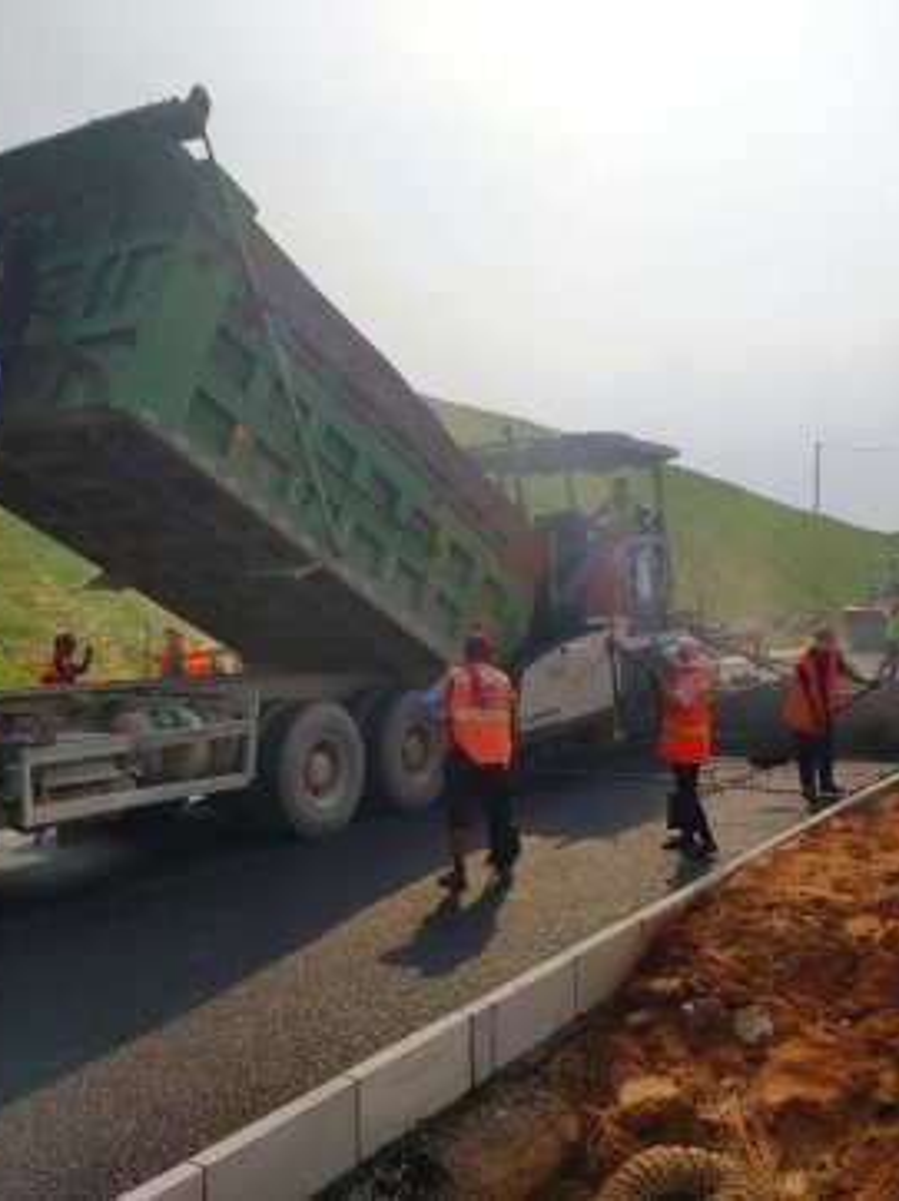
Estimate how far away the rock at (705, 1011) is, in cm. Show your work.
Endpoints: (681, 1013), (729, 1013)
Actual size ~ 19.2 cm
Size in the image = 729 - 681 = 48 px
Focal length ~ 1160 px
Depth = focal length * actual size / size in the image = 1160 * 19.2 / 48 = 464.0 cm
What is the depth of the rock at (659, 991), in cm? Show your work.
Endpoints: (638, 989), (686, 989)
Actual size ~ 19.8 cm
Size in the image = 686 - 638 = 48 px
Depth = focal length * actual size / size in the image = 1160 * 19.8 / 48 = 478.5 cm
